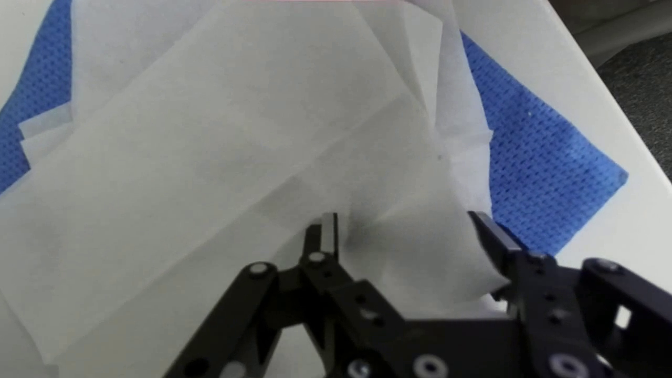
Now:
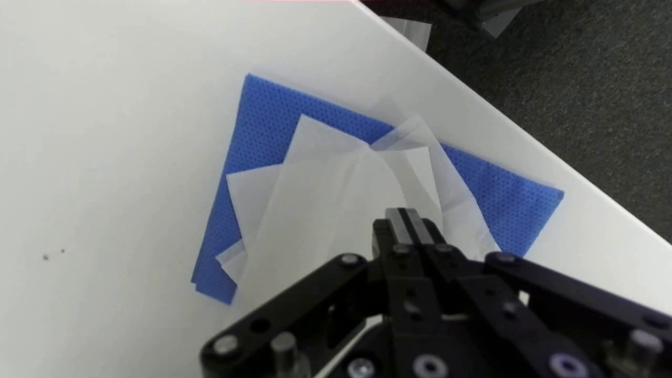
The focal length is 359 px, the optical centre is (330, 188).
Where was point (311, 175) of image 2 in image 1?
[228, 13]
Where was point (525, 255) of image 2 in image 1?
hidden
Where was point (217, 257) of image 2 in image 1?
[21, 126]
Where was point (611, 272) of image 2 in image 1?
hidden
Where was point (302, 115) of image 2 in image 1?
out of view
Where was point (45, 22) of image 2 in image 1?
out of view
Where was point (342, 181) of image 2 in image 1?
[278, 42]
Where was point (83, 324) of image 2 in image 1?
out of view
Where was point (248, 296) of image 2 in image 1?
[53, 217]
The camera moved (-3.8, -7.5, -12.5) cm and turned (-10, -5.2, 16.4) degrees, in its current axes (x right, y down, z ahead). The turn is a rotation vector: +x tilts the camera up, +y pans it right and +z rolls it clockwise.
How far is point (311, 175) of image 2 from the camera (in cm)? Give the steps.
In image 1: (228, 13)
Lens distortion: small
Corrected for the turn = (228, 13) rotated by (10, 5.2, -16.4) degrees = (197, -29)
Shift in y = -29 - 175 = -204 px
Pixels from centre = -29 - 188 = -217 px
Depth = (focal length * move down - pixels from centre * move ahead) / shift = (359 * (-7.5) - (-217) * (-12.5)) / (-204) = (-2692.5 - 2712.5) / (-204) = -5405 / (-204) = 26.5 cm
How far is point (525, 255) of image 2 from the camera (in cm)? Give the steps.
In image 1: hidden, so can't triangulate
Depth by eye: about 29.1 cm
